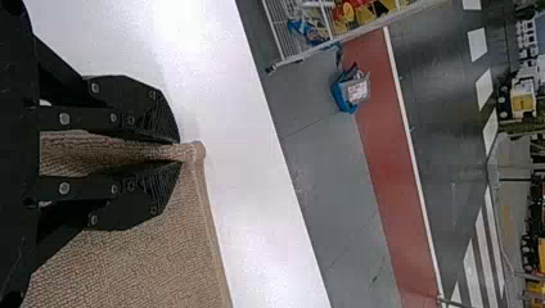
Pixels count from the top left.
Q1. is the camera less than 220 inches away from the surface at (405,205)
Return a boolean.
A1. True

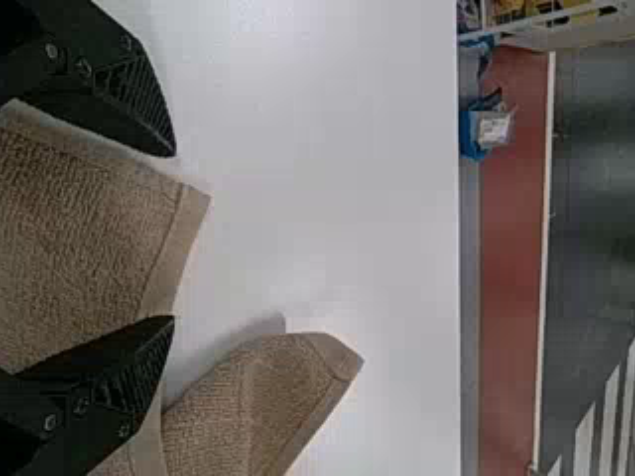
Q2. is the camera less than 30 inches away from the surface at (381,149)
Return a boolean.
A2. True

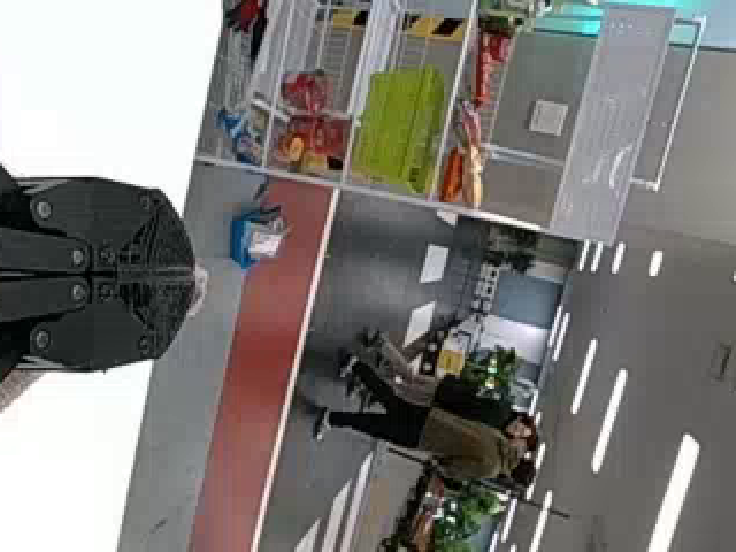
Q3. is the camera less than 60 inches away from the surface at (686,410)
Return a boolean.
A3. False

